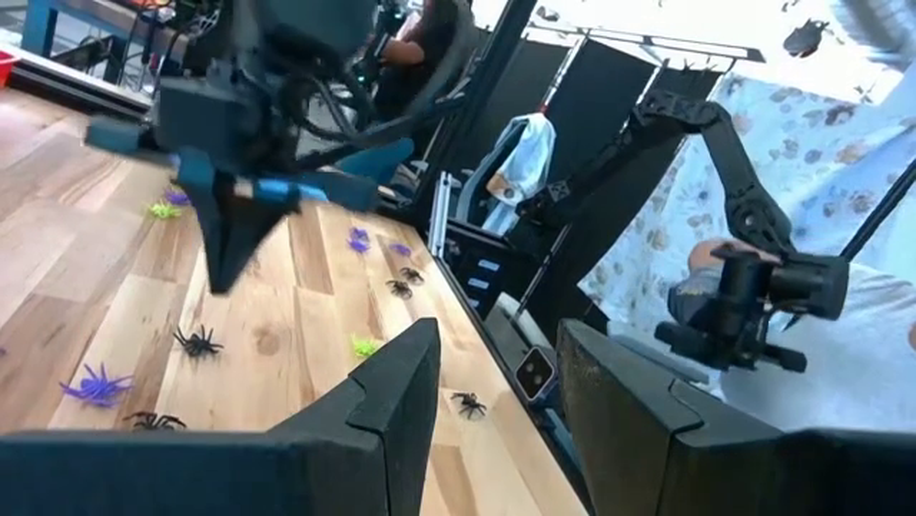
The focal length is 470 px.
Input: If the picture were gradually cropped from its left side, which of the purple spider at <100, 389> or the black spider at <473, 406> would survive longer?
Output: The black spider
Input: A bar sliding in from the left side of the image would reach which one last, the purple spider at <100, 389> or the black spider at <473, 406>?
Output: The black spider
